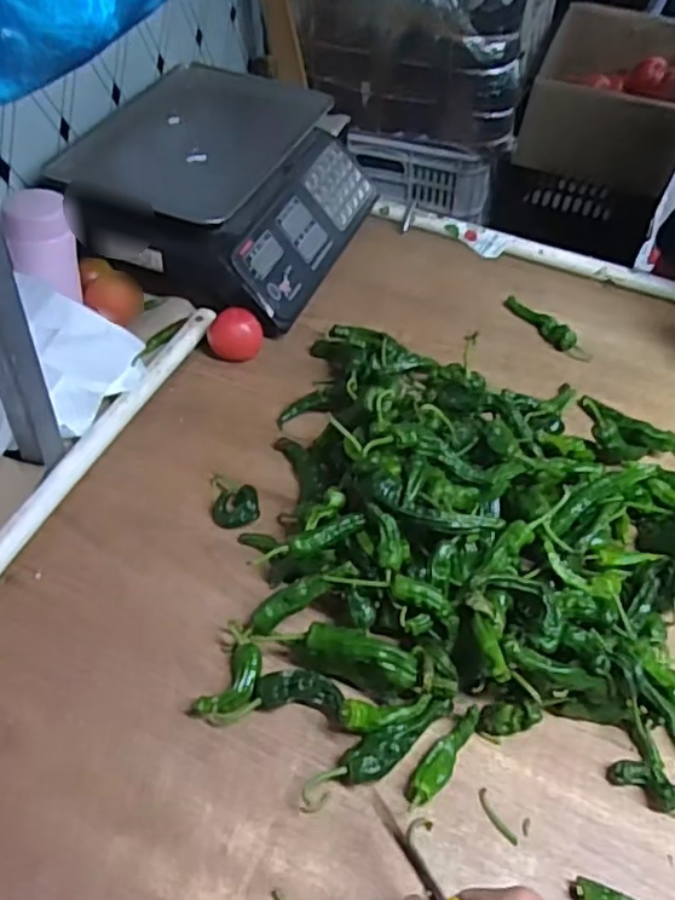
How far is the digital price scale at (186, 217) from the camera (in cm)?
91.0
